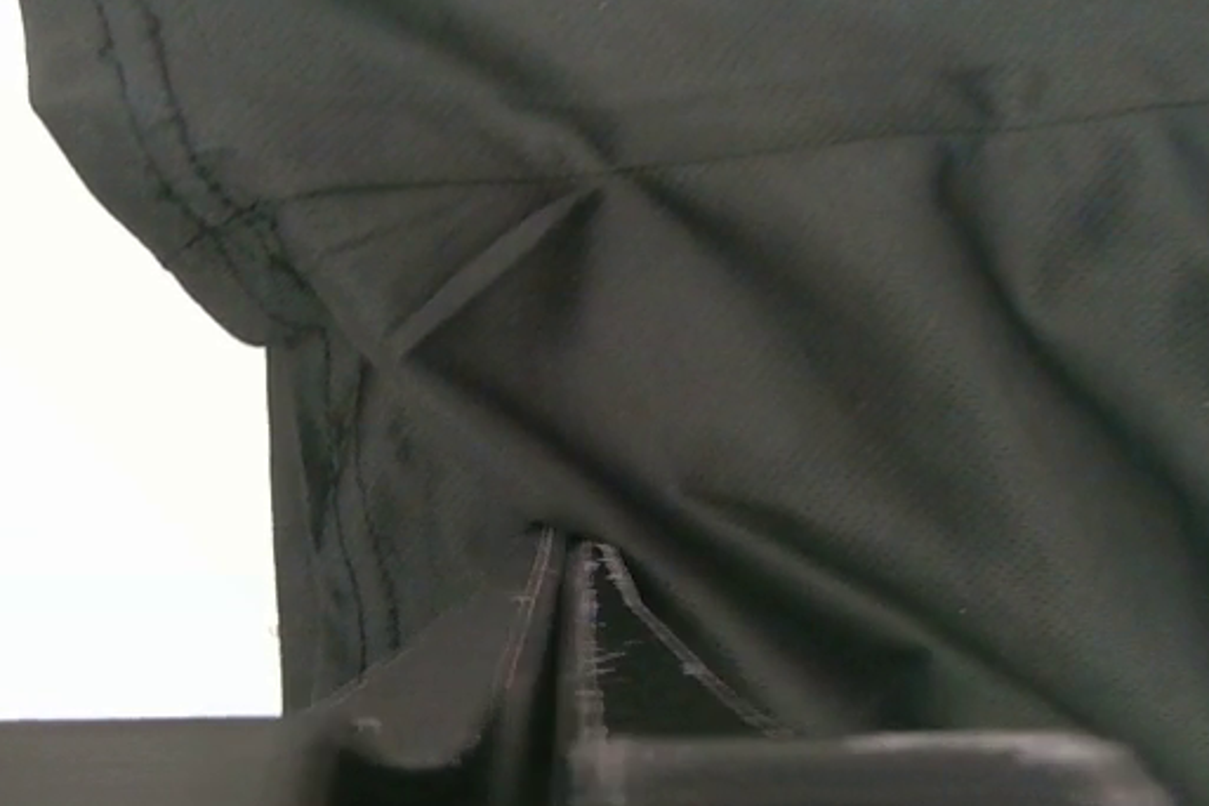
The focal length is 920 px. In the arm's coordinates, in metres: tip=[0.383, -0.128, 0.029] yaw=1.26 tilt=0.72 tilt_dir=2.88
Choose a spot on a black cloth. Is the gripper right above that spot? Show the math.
Black cloth: pixel (835, 227)
Going straight down, the gripper lands at: (569, 540)
Error right in the picture: about 0.043 m
Error up in the picture: about 0.050 m
Picture right, in the arm's axes = (cos(yaw), sin(yaw)) = (cos(1.26), sin(1.26)) = (0.306, 0.952)
Picture up, in the arm's axes = (-sin(yaw), cos(yaw)) = (-0.952, 0.306)
Move = error right * picture right + error up * picture up = 0.043 * (0.306, 0.952) + 0.050 * (-0.952, 0.306) = (-0.034, 0.056) m
New position = tip + move = (0.383, -0.128) + (-0.034, 0.056) = (0.349, -0.072) m
Distance to move = sqrt((-0.034)^2 + 0.056^2) = 0.066 m
Lined up (within 0.02 m)? 0.066 >= 0.02, so no
